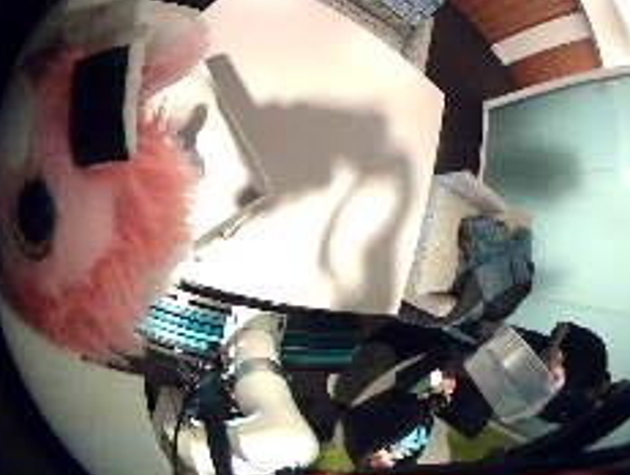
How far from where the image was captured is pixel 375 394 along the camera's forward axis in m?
0.96

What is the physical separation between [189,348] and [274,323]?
0.23 meters

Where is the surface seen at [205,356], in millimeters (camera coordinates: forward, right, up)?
(456, -283, -299)

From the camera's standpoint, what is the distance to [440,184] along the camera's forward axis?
102.7 centimetres

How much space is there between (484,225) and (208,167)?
4.509 ft

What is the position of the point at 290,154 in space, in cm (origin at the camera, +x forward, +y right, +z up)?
(42.4, -5.8, 17.8)

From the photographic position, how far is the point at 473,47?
1806mm

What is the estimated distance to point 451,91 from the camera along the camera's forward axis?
1.67m

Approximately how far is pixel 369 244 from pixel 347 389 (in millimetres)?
1574

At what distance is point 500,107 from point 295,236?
10.502 ft

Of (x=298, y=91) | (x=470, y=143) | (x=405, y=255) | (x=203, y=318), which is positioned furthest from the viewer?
(x=470, y=143)

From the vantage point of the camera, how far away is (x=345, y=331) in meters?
0.57

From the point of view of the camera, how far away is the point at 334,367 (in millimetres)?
565

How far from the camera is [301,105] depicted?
1.360ft

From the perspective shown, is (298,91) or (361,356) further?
(361,356)

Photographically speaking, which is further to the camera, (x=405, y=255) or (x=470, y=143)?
(x=470, y=143)

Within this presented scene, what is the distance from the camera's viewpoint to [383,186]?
1.666 ft

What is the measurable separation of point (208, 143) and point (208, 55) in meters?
0.23

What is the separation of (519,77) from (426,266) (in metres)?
5.26

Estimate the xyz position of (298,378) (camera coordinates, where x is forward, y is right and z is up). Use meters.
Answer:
(1.374, -0.159, -1.037)

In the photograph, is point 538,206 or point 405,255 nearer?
point 405,255

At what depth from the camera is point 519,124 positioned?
4.552 ft

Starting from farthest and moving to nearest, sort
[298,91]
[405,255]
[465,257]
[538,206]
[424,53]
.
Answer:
[538,206], [465,257], [424,53], [405,255], [298,91]
